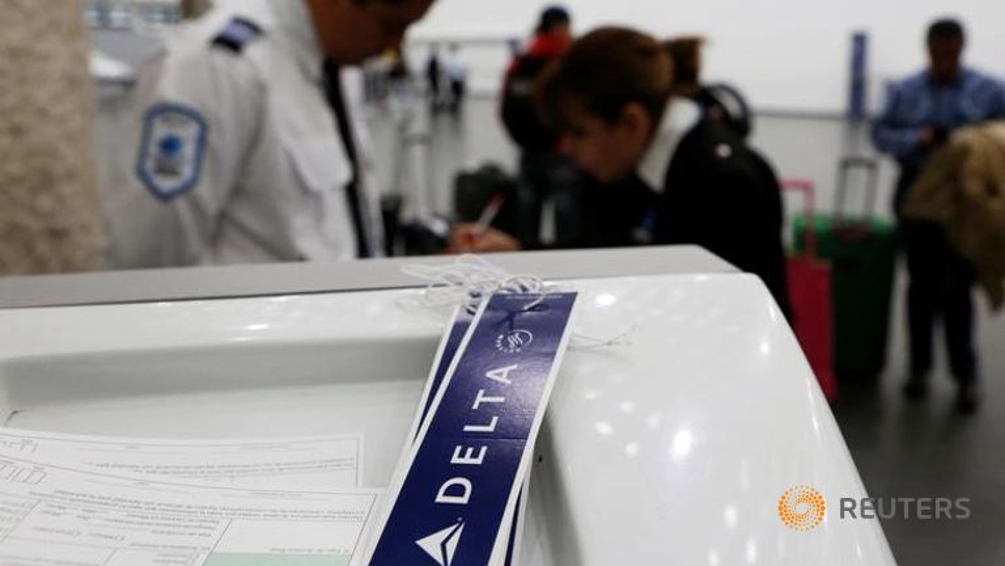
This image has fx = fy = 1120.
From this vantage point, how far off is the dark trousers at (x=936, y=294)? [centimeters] around 486.7 cm
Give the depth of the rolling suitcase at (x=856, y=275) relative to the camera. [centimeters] around 489.7 cm
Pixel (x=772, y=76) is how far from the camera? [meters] around 6.677 m
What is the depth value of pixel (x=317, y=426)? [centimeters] around 186.5 cm
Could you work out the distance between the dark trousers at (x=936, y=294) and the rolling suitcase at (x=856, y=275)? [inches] around 13.7 in
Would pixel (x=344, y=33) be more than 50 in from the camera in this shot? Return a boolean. true
